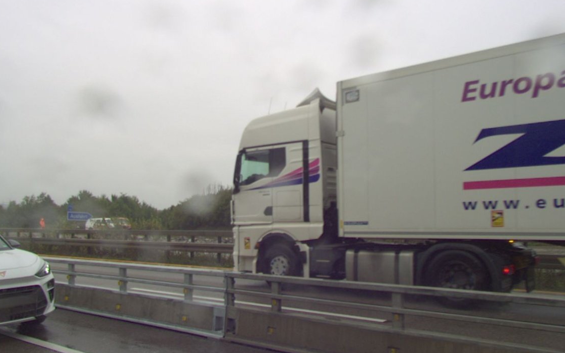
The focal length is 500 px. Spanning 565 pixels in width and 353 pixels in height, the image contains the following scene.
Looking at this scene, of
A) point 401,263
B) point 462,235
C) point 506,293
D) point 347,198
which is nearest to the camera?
point 506,293

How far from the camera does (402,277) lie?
8532 mm

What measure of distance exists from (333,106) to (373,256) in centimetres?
291

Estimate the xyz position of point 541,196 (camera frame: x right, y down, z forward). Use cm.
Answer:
(377, 30, 764)

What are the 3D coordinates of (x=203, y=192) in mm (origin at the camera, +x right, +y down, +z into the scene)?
(-9830, 1928, 62125)

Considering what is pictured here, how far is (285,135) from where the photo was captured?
10.2 meters

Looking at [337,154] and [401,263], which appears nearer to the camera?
[401,263]

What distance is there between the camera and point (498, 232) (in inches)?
307

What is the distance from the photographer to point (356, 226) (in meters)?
9.31

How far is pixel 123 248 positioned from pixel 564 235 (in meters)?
16.0

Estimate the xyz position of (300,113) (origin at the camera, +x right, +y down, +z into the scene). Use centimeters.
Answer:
(35, -124, 1026)

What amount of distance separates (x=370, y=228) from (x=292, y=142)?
7.98 ft

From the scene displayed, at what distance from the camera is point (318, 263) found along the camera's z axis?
993 cm

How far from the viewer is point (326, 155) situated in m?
10.0

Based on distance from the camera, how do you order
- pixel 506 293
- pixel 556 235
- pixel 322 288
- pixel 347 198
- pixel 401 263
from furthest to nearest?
pixel 322 288
pixel 347 198
pixel 401 263
pixel 556 235
pixel 506 293

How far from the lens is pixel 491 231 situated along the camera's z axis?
7.85 metres

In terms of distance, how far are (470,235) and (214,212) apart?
50225 millimetres

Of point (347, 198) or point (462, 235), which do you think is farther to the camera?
point (347, 198)

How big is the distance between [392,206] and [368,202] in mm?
448

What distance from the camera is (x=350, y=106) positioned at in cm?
966

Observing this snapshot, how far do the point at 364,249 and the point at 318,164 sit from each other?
5.97ft

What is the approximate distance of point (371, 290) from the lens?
9.03 metres

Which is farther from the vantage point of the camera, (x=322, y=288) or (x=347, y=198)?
(x=322, y=288)
